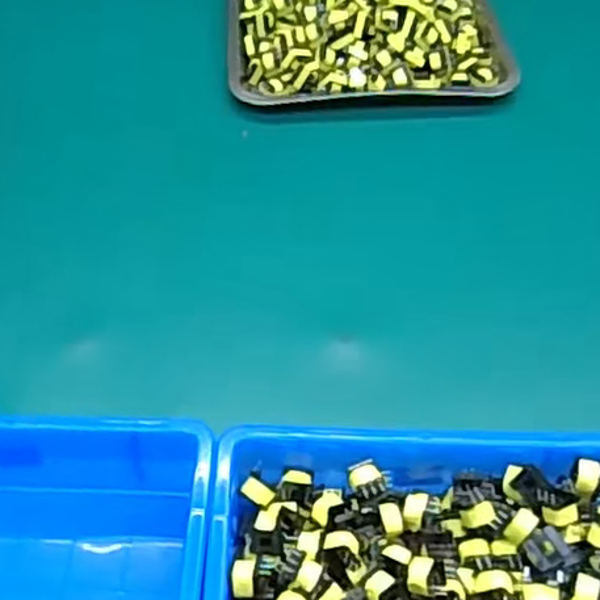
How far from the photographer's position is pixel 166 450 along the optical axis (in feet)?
1.699

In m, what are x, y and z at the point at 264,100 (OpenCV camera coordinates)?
(-0.035, -0.193, 0.821)

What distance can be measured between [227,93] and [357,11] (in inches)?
6.07

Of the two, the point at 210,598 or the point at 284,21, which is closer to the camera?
the point at 210,598

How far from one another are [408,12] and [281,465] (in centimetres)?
52.0

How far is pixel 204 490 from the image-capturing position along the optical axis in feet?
1.521

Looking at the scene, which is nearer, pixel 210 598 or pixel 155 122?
pixel 210 598

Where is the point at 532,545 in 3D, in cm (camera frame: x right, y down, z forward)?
(12.5, 13.3, 45.1)

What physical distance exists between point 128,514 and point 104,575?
40mm

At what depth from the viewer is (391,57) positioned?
2.698 ft

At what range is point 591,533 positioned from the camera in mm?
464

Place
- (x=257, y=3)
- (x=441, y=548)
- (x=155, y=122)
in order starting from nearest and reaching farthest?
1. (x=441, y=548)
2. (x=155, y=122)
3. (x=257, y=3)

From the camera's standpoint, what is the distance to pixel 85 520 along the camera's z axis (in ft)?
1.668

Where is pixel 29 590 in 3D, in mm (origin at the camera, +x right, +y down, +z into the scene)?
(-161, 173, 483)

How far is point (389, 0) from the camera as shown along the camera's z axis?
33.35 inches

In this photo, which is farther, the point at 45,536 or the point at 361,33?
the point at 361,33

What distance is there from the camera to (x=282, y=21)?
0.852 metres

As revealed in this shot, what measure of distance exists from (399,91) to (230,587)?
0.539m

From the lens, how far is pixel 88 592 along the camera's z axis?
48.2cm

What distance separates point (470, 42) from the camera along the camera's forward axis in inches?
33.13

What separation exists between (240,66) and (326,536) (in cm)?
53.0

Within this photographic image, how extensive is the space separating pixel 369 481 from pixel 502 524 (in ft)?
0.251

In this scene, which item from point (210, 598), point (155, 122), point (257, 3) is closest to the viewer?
point (210, 598)
